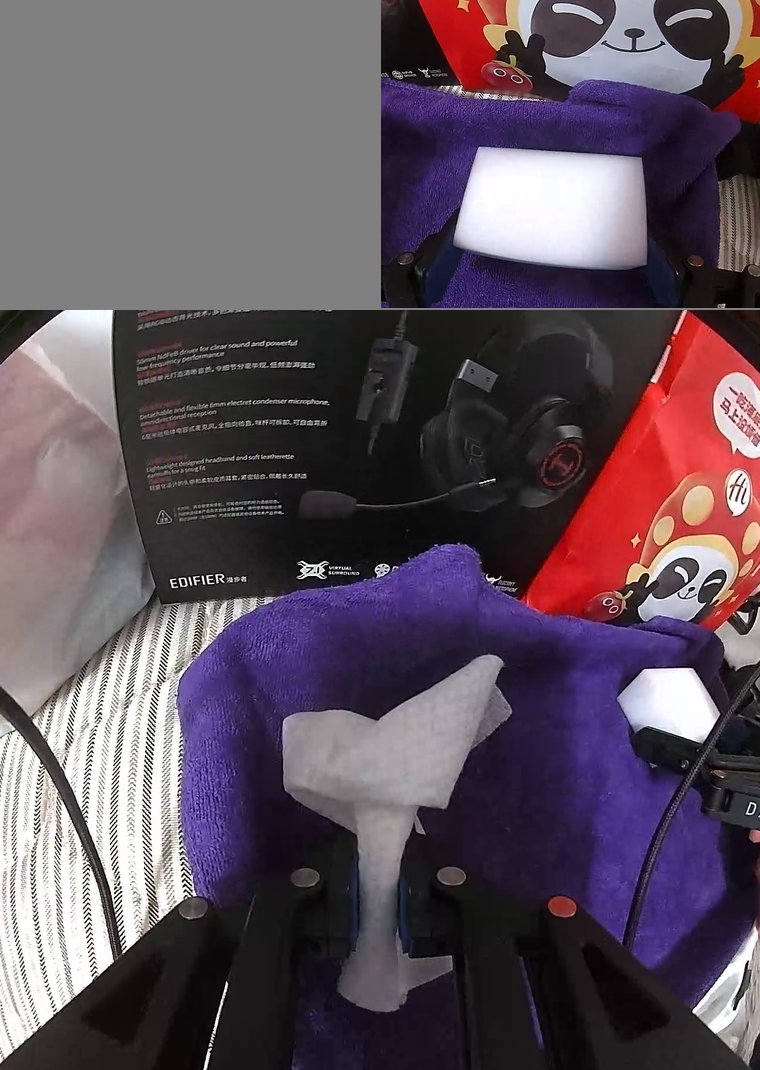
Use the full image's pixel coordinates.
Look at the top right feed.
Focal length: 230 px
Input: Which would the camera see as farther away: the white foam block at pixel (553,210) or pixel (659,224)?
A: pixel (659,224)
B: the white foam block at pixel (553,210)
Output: A
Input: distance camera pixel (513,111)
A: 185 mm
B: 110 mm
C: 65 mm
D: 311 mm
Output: B
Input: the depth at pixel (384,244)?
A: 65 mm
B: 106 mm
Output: B
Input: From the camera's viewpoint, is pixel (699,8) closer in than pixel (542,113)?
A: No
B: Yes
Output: B
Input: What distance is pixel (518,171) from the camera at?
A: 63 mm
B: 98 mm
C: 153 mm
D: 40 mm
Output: B
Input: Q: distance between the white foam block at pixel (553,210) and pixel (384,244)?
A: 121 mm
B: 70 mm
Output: A
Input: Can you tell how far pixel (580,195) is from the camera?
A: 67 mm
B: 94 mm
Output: B
